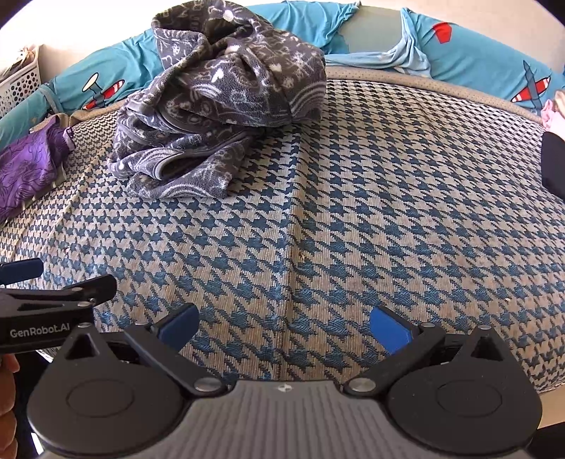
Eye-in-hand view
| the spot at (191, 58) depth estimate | 20.0 cm |
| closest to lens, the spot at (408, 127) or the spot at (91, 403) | the spot at (91, 403) |
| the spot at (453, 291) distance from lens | 17.3 cm |
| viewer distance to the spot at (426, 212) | 22.4 cm |
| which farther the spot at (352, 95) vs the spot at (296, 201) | the spot at (352, 95) |
